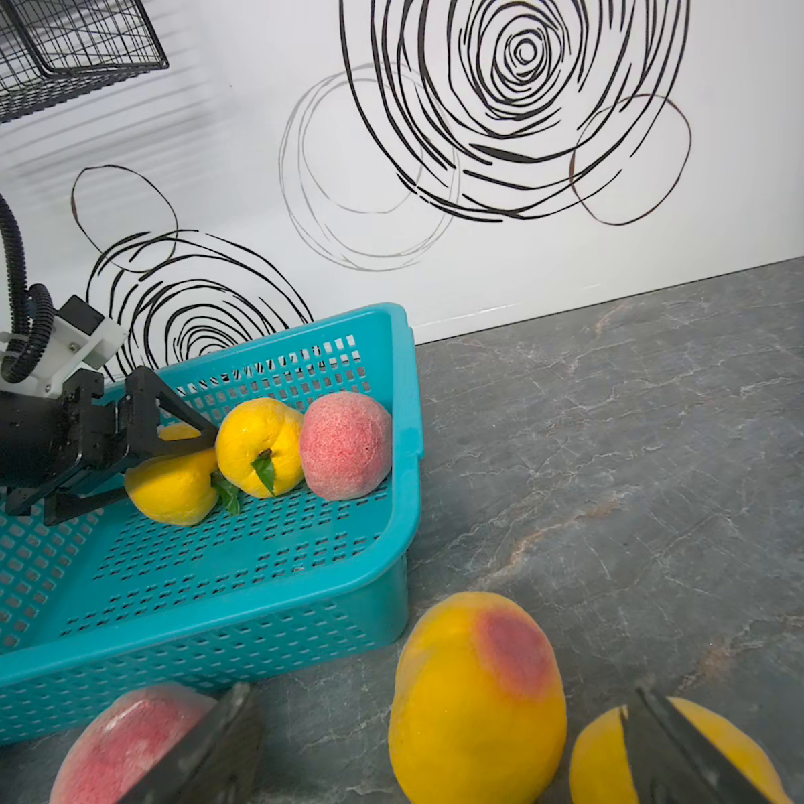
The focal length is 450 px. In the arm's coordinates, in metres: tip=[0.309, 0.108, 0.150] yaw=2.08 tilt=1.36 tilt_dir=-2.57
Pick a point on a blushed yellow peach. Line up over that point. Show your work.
Blushed yellow peach: pixel (475, 696)
Where the gripper would land: (535, 791)
Gap right in the picture ≈ -0.015 m
Gap up in the picture ≈ 0.022 m
Picture right, in the arm's axes = (cos(yaw), sin(yaw)) = (cos(2.08), sin(2.08)) = (-0.487, 0.873)
Picture up, in the arm's axes = (-sin(yaw), cos(yaw)) = (-0.873, -0.487)
Move = gap right × picture right + gap up × picture up = -0.015 × (-0.487, 0.873) + 0.022 × (-0.873, -0.487) = (-0.012, -0.024) m
Target = tip + move = (0.309, 0.108) + (-0.012, -0.024) = (0.297, 0.084) m
Distance to move = √((-0.012)² + (-0.024)²) = 0.027 m
Lined up before moving (within 0.02 m)? 0.027 ≥ 0.02, so no
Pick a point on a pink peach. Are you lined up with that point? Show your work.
Pink peach: pixel (344, 446)
Where the gripper would land: (535, 791)
Gap right in the picture ≈ -0.109 m
Gap up in the picture ≈ 0.189 m
Picture right, in the arm's axes = (cos(yaw), sin(yaw)) = (cos(2.08), sin(2.08)) = (-0.487, 0.873)
Picture up, in the arm's axes = (-sin(yaw), cos(yaw)) = (-0.873, -0.487)
Move = gap right × picture right + gap up × picture up = -0.109 × (-0.487, 0.873) + 0.189 × (-0.873, -0.487) = (-0.112, -0.187) m
Target = tip + move = (0.309, 0.108) + (-0.112, -0.187) = (0.197, -0.079) m
Distance to move = √((-0.112)² + (-0.187)²) = 0.218 m
Lined up (within 0.02 m)? 0.218 ≥ 0.02, so no
